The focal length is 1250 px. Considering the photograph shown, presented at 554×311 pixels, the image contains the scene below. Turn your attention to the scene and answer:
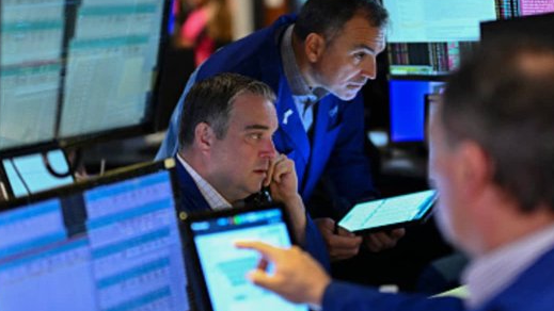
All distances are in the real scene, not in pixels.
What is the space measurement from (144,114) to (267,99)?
11.4 inches

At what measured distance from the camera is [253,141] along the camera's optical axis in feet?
9.09

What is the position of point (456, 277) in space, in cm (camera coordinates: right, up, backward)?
(63, -43, -436)

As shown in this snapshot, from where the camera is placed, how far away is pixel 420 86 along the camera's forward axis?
13.0 feet

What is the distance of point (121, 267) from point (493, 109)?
865 millimetres

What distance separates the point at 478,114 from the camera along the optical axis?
1272 millimetres

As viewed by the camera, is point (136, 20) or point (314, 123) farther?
point (314, 123)

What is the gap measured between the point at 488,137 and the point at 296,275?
1.77 feet

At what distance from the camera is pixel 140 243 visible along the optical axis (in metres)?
1.99

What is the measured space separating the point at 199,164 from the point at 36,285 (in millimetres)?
1002

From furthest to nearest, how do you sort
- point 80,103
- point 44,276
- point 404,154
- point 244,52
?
point 404,154, point 244,52, point 80,103, point 44,276

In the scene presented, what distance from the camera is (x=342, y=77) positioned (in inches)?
143

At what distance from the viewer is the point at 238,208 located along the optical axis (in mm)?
1961

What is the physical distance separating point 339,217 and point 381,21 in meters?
0.59

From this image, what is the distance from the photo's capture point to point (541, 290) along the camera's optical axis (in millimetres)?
1271

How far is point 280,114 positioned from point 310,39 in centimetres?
23

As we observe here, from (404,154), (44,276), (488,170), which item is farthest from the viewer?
(404,154)

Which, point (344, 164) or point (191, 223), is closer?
point (191, 223)

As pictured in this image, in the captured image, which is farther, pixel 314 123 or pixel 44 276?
pixel 314 123

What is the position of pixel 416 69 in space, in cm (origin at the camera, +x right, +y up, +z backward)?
(40, 25, -360)

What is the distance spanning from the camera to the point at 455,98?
130 cm

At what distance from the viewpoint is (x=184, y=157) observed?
2829 millimetres

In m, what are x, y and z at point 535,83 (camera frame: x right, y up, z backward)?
(0.26, 0.07, -1.26)
